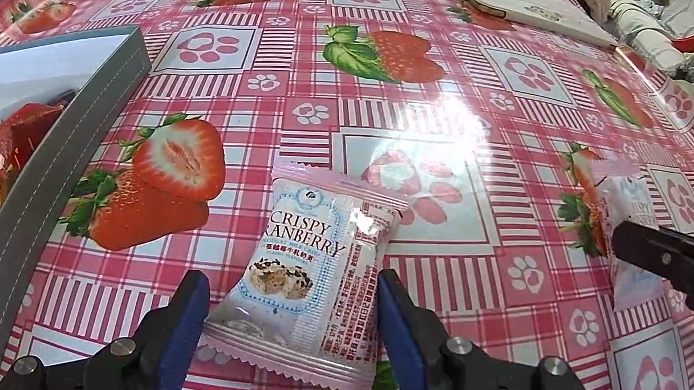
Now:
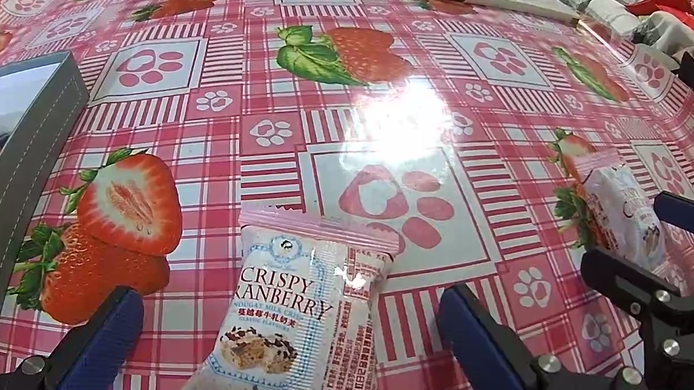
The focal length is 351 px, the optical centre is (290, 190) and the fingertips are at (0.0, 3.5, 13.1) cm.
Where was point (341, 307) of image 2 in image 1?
[352, 248]
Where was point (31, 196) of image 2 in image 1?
[91, 144]
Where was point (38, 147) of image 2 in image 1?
[102, 104]
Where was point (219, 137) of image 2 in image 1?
[265, 113]
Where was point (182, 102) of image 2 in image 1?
[235, 80]
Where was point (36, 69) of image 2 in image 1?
[104, 38]
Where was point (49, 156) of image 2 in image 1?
[111, 113]
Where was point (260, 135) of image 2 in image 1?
[301, 115]
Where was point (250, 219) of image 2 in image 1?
[282, 173]
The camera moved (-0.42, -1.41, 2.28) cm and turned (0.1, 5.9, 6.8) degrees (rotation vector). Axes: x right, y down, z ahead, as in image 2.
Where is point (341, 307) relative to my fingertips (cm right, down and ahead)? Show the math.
In image 1: (352, 248)
Lens distortion: too large to triangulate
Depth by eye ≈ 9.5 cm
Right of the camera = (x − centre x) × depth / focal length = (341 − 290) × 9.5 / 351 = 1.4 cm
Down from the camera = (y − centre y) × depth / focal length = (307 − 190) × 9.5 / 351 = 3.2 cm
From the fingertips = (right, down, depth) − fingertips = (1.4, 3.2, 9.5) − (0.0, 3.5, 13.1) = (1.4, -0.3, -3.6) cm
Is that point where the fingertips would close? maybe
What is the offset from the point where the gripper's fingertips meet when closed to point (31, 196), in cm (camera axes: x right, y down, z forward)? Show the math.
In image 1: (91, 144)
Lens distortion: too large to triangulate
Depth by eye ≈ 13.4 cm
Right of the camera ≈ -12.3 cm
Down from the camera ≈ 0.3 cm
From the fingertips = (right, down, depth) − fingertips = (-12.3, 0.3, 13.4) − (0.0, 3.5, 13.1) = (-12.3, -3.2, 0.3) cm
Is that point where the fingertips would close? no
